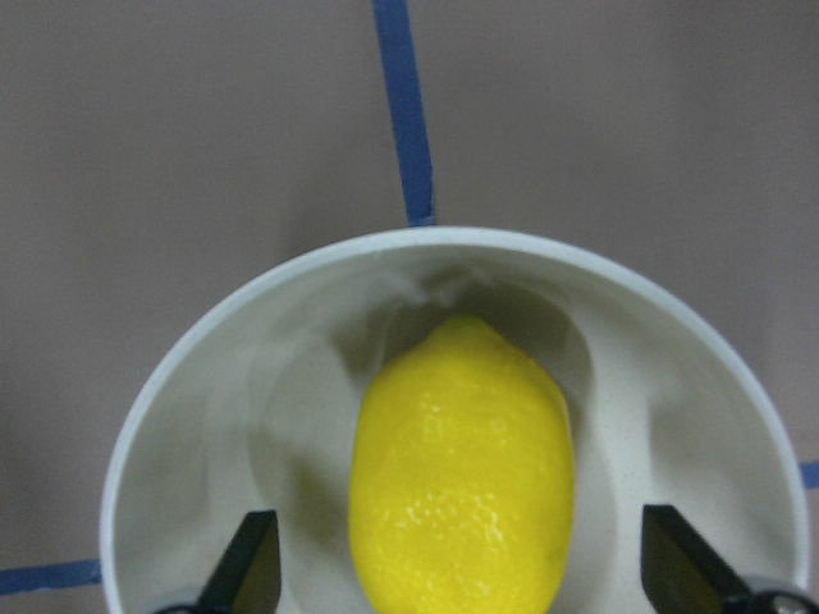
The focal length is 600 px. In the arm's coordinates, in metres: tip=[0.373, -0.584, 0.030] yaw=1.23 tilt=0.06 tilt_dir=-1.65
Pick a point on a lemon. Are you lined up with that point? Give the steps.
Lemon: at (461, 477)
Spot straight below the gripper: (455, 521)
Error right in the image: about 0.002 m
Error up in the image: about 0.022 m
Image right, in the arm's axes = (cos(yaw), sin(yaw)) = (cos(1.23), sin(1.23)) = (0.334, 0.942)
Image up, in the arm's axes = (-sin(yaw), cos(yaw)) = (-0.942, 0.334)
Move = error right * image right + error up * image up = 0.002 * (0.334, 0.942) + 0.022 * (-0.942, 0.334) = (-0.020, 0.009) m
New position = tip + move = (0.373, -0.584) + (-0.020, 0.009) = (0.353, -0.575) m
Length of the move = sqrt((-0.020)^2 + 0.009^2) = 0.022 m
Lined up (within 0.02 m)? 0.022 >= 0.02, so no
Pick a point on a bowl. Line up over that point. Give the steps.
Bowl: at (193, 422)
Spot straight below the gripper: (455, 521)
Error right in the image: about -0.063 m
Error up in the image: about 0.033 m
Image right, in the arm's axes = (cos(yaw), sin(yaw)) = (cos(1.23), sin(1.23)) = (0.334, 0.942)
Image up, in the arm's axes = (-sin(yaw), cos(yaw)) = (-0.942, 0.334)
Move = error right * image right + error up * image up = -0.063 * (0.334, 0.942) + 0.033 * (-0.942, 0.334) = (-0.052, -0.048) m
New position = tip + move = (0.373, -0.584) + (-0.052, -0.048) = (0.321, -0.632) m
Length of the move = sqrt((-0.052)^2 + (-0.048)^2) = 0.071 m
Lined up before the move (within 0.02 m)? 0.071 >= 0.02, so no
